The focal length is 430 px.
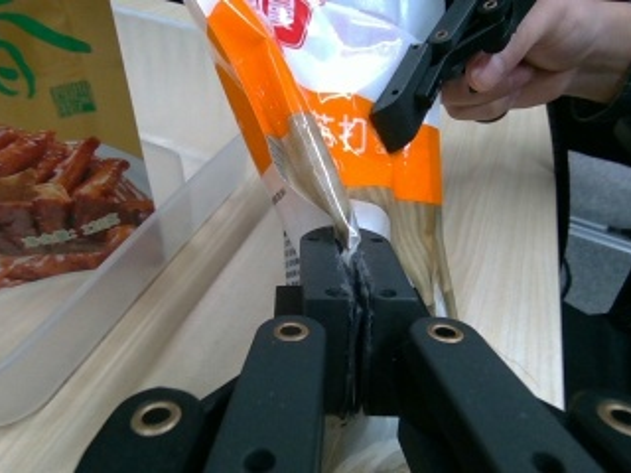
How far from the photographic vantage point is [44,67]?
152 millimetres

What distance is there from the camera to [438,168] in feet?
0.606

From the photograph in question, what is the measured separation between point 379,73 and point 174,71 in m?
0.240

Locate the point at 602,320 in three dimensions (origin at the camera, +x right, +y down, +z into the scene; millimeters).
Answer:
(229, 67, 346)

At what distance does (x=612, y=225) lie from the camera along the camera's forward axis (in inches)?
46.36

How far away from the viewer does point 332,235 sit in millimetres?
114

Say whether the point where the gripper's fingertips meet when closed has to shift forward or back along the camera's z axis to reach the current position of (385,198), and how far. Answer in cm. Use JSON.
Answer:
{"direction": "forward", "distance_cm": 5.2}

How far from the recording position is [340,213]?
0.377ft

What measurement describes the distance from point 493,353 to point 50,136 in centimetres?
17.8

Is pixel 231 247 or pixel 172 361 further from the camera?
pixel 231 247

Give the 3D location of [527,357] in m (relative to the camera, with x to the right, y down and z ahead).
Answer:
(0.114, 0.065, 0.232)

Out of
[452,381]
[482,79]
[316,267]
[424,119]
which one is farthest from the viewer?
[482,79]

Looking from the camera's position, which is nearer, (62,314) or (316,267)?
(316,267)

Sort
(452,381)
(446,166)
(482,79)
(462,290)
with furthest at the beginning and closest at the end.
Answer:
(446,166)
(462,290)
(482,79)
(452,381)

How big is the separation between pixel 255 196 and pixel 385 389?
0.230 m

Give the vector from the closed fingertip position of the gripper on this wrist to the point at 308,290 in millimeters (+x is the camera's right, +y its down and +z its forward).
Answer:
(-8, 3, -30)

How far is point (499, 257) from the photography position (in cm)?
28.5

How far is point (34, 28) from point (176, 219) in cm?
10.7

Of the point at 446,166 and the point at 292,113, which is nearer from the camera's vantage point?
the point at 292,113

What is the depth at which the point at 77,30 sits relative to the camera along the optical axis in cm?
14.9

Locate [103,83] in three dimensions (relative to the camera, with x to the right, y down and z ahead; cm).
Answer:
(-8.3, -6.0, 16.5)

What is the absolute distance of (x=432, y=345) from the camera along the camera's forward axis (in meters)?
0.070

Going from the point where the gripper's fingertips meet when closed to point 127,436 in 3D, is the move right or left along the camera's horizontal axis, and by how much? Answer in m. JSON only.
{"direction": "left", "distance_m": 0.030}

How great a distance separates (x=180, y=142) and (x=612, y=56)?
0.947 ft

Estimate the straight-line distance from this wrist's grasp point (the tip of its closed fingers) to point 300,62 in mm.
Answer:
88

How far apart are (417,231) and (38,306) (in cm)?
19.3

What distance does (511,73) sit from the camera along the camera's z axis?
23.2cm
